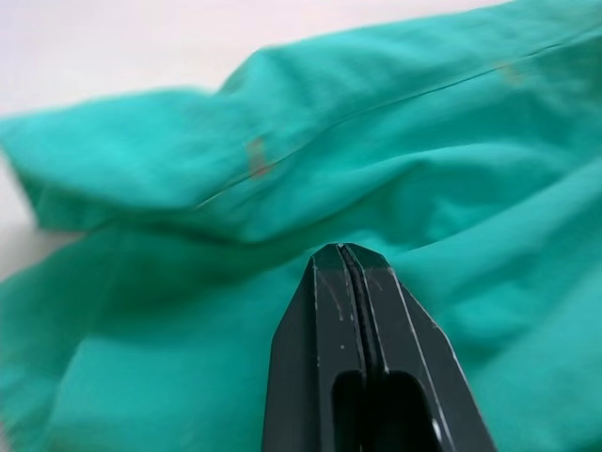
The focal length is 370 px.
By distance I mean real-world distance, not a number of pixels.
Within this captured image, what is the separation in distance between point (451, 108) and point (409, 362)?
0.095 meters

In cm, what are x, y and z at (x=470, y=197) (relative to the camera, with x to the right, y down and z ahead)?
(5.3, -0.8, 11.4)

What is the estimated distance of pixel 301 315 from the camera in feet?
0.220

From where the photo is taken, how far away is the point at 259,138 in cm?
9.8

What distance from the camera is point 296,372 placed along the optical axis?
58 mm

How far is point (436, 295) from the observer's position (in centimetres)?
9.4

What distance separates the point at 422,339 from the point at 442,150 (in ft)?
0.239

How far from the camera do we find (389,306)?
0.221ft

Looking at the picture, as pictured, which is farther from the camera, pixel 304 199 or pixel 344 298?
pixel 304 199

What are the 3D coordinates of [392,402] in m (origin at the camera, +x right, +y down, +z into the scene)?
(0.014, 0.028, 0.058)

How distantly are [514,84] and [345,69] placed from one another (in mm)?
67

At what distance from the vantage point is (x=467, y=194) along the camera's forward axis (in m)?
0.114

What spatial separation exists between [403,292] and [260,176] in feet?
0.153

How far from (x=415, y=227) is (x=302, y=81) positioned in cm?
5.5

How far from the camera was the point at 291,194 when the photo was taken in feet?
0.339

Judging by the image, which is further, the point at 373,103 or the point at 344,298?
the point at 373,103

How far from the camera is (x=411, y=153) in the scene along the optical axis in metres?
0.117

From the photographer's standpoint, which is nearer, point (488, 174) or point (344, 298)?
point (344, 298)

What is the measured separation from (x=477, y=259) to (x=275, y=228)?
5.5 centimetres

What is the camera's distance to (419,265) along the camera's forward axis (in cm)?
9.7

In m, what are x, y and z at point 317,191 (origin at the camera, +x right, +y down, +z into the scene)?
(0.005, -0.009, 0.105)
